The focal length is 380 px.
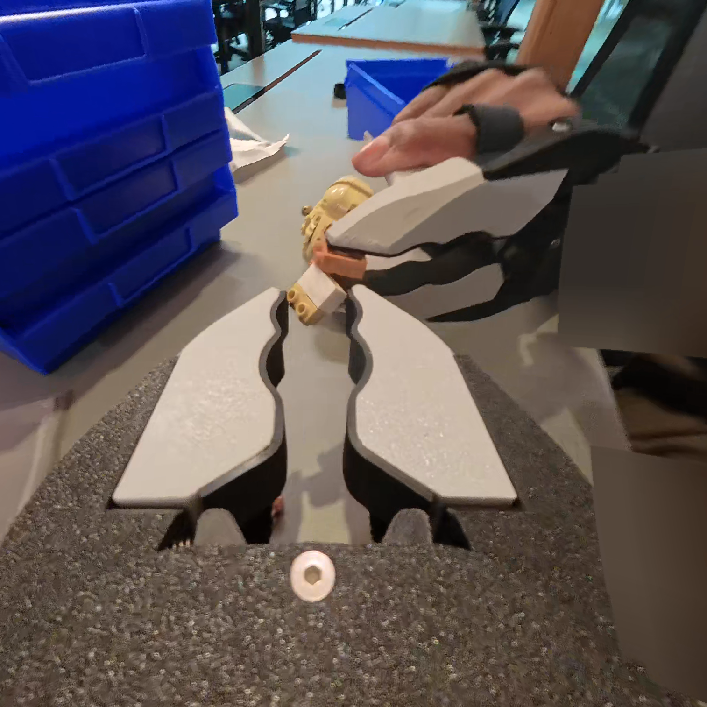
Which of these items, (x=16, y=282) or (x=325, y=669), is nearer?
(x=325, y=669)

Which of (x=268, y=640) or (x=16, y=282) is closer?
(x=268, y=640)

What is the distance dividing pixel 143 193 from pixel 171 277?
0.307 ft

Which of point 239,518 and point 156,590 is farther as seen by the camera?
point 239,518

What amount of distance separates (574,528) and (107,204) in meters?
0.251

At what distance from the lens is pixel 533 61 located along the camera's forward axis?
1286mm

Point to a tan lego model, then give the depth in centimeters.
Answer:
(341, 199), 26.1 centimeters

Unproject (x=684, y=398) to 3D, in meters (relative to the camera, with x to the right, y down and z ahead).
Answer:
(0.216, 0.026, 0.276)

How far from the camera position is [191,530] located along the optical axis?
6.5cm

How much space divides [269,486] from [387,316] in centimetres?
5.7

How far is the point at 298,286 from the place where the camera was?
0.132 metres

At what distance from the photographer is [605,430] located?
24.9 cm

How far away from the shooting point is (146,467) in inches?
2.62

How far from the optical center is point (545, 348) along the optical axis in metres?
0.289

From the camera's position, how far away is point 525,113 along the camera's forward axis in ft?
0.530

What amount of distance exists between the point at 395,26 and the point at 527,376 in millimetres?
2059

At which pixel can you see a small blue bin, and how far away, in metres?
[382, 90], 0.543 metres

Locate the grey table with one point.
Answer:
[140,366]

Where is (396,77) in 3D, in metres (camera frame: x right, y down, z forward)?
(0.082, -0.547, 0.702)

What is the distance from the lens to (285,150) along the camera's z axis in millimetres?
489
